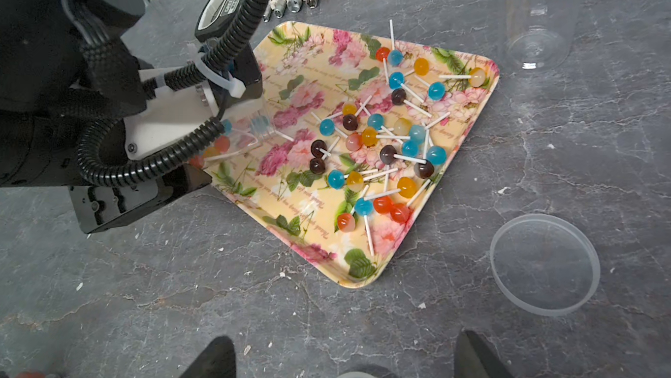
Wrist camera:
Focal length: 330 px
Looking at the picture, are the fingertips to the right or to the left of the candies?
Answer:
Left.
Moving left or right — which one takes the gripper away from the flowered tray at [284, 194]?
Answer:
Right.
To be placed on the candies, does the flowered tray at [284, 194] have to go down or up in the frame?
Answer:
Up.
